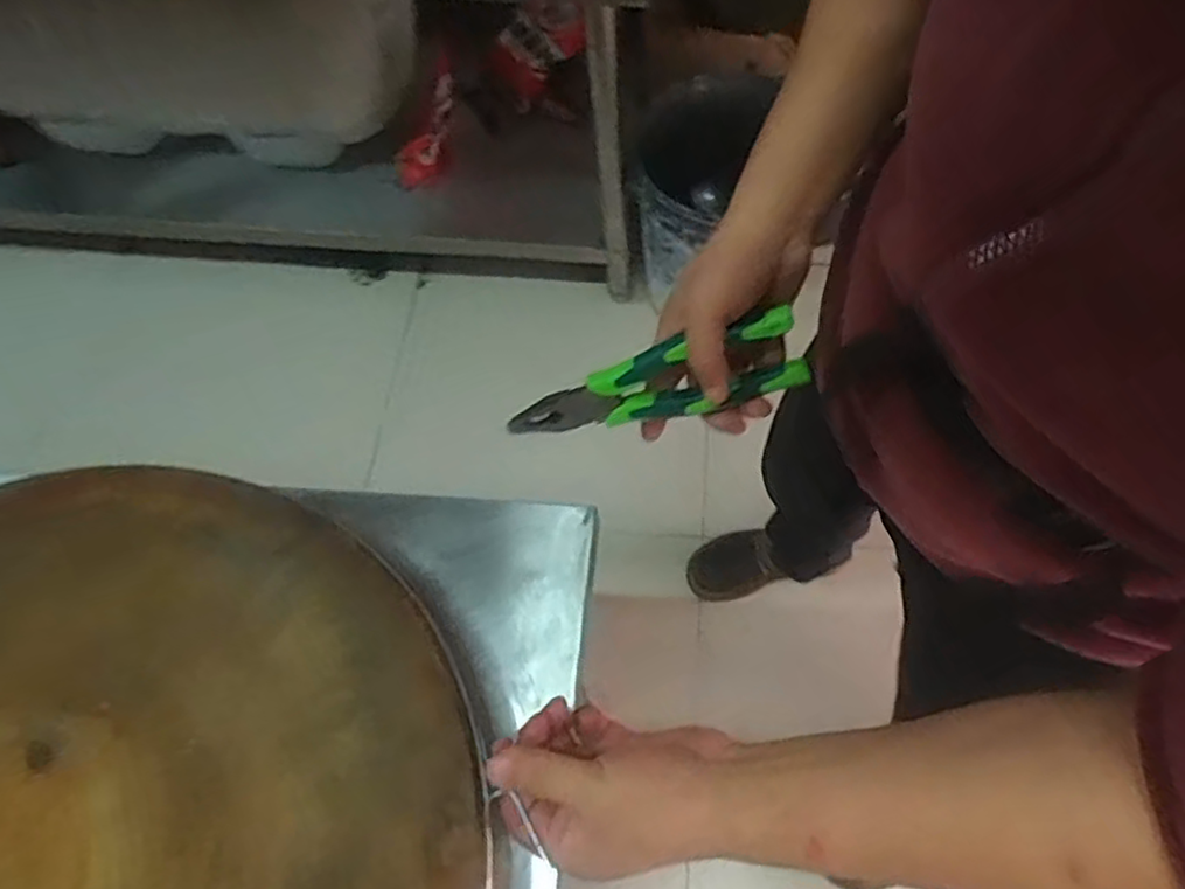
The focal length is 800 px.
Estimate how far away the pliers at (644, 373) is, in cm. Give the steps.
Opposite edges: (507, 429), (781, 348)
True size across the view ≈ 18.6 cm
Apparent size = sqrt((781 - 507)^2 + (429 - 348)^2) = 286 px
Distance = focal length * true size / apparent size = 800 * 18.6 / 286 = 52.0 cm
